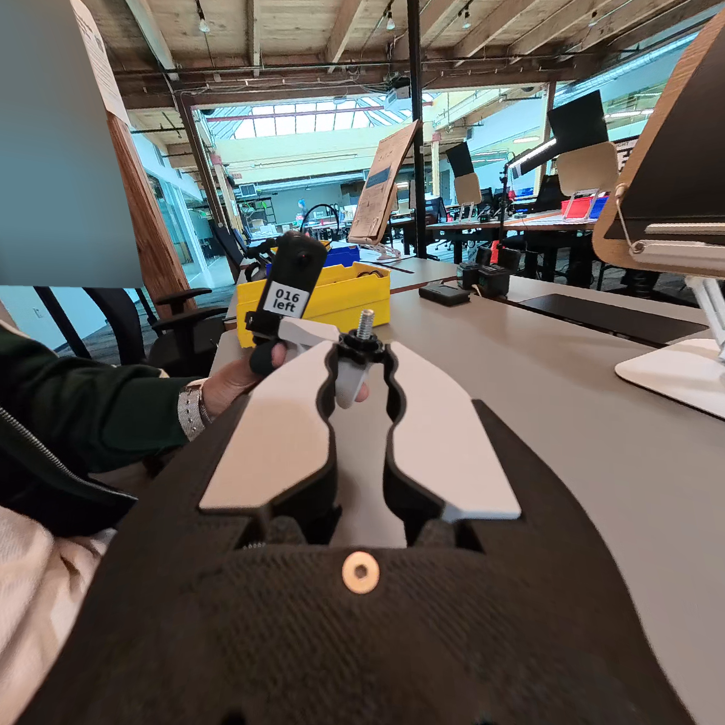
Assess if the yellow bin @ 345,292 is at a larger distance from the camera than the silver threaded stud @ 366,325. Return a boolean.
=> True
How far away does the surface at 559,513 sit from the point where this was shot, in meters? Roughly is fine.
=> 0.06
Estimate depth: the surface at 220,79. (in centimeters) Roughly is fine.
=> 453
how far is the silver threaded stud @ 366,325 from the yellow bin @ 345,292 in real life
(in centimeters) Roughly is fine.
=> 42
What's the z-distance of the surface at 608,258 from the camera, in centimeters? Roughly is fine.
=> 33
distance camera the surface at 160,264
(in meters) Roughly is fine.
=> 1.61
